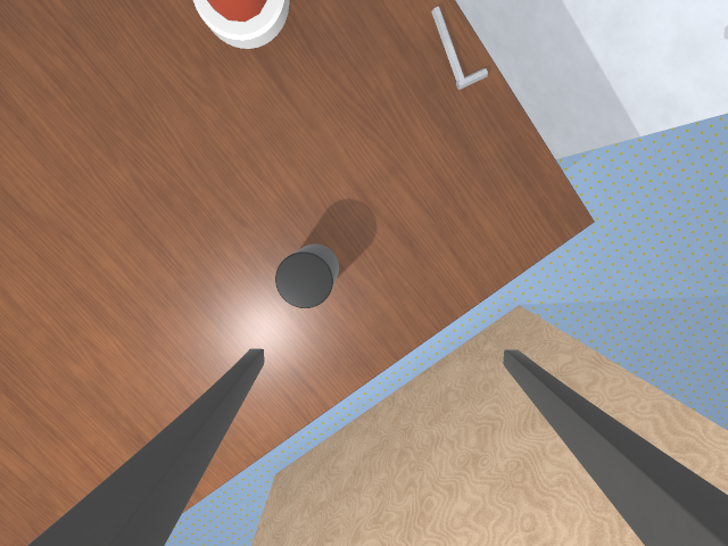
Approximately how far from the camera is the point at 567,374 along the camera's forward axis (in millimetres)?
683

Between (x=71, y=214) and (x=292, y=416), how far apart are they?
1.138 ft

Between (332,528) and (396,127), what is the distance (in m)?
0.85

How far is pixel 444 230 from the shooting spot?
1.209ft

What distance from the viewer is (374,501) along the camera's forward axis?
73.8cm

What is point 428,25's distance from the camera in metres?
0.33

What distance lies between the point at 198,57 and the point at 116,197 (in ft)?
0.57

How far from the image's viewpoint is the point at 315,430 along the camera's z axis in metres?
1.10

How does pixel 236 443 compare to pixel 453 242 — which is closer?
pixel 453 242

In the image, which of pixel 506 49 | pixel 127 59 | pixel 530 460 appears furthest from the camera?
pixel 506 49

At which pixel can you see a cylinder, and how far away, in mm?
(307, 275), 301 mm

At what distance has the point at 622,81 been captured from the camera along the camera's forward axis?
1.614 ft

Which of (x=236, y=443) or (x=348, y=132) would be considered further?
(x=236, y=443)

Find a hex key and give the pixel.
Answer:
[453, 56]

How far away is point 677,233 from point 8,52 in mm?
1465

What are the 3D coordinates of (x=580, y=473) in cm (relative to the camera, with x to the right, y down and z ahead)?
(33.9, 31.4, 51.0)

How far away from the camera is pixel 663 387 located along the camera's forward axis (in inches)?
42.38

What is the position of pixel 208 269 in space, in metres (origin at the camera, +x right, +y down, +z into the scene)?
(-0.180, -0.005, 0.377)

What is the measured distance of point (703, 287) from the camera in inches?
39.89
